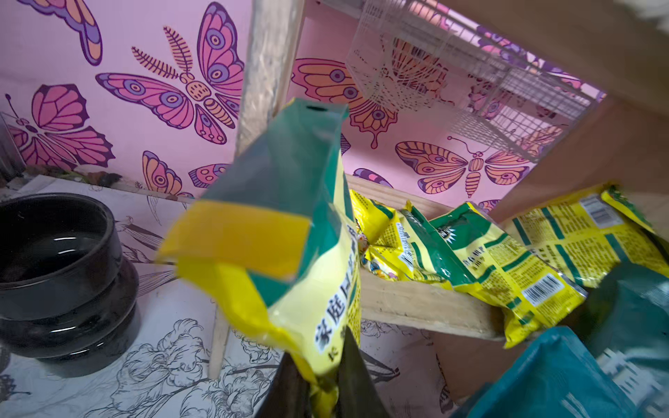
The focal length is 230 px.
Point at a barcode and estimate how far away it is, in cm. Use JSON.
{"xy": [549, 285], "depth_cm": 23.9}
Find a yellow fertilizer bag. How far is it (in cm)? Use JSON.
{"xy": [586, 231], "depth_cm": 24.9}
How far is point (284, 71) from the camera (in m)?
0.089
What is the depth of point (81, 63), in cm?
35.9
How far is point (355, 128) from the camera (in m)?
0.445
